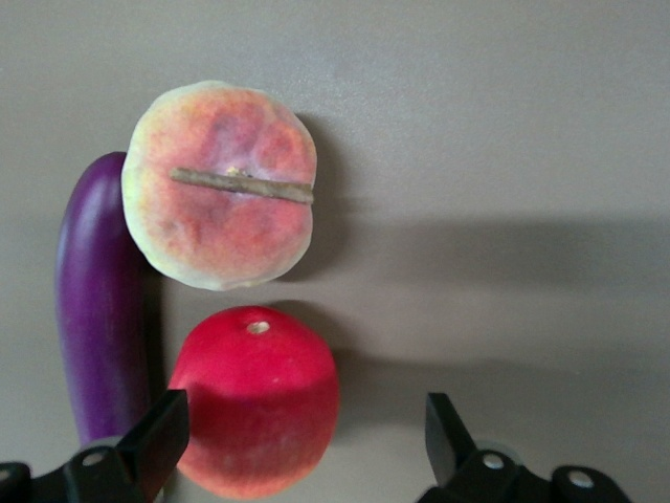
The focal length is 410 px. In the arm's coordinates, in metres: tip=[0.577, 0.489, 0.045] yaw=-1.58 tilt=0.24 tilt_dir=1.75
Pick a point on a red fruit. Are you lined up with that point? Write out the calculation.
Red fruit: pixel (257, 374)
Going straight down, the gripper lands at: (310, 400)
Error right in the picture ≈ -0.015 m
Error up in the picture ≈ 0.018 m
Picture right, in the arm's axes = (cos(yaw), sin(yaw)) = (cos(-1.58), sin(-1.58)) = (-0.009, -1.000)
Picture up, in the arm's axes = (-sin(yaw), cos(yaw)) = (1.000, -0.009)
Move = error right × picture right + error up × picture up = -0.015 × (-0.009, -1.000) + 0.018 × (1.000, -0.009) = (0.018, 0.015) m
Target = tip + move = (0.577, 0.489) + (0.018, 0.015) = (0.595, 0.504) m
Length of the move = √(0.018² + 0.015²) = 0.023 m
Lined up (within 0.02 m)? 0.023 ≥ 0.02, so no
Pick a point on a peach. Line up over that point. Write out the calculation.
Peach: pixel (210, 135)
Going straight down, the gripper lands at: (310, 400)
Error right in the picture ≈ -0.026 m
Error up in the picture ≈ 0.103 m
Picture right, in the arm's axes = (cos(yaw), sin(yaw)) = (cos(-1.58), sin(-1.58)) = (-0.009, -1.000)
Picture up, in the arm's axes = (-sin(yaw), cos(yaw)) = (1.000, -0.009)
Move = error right × picture right + error up × picture up = -0.026 × (-0.009, -1.000) + 0.103 × (1.000, -0.009) = (0.103, 0.025) m
Target = tip + move = (0.577, 0.489) + (0.103, 0.025) = (0.680, 0.514) m
Length of the move = √(0.103² + 0.025²) = 0.106 m
Lined up already (within 0.02 m)? 0.106 ≥ 0.02, so no
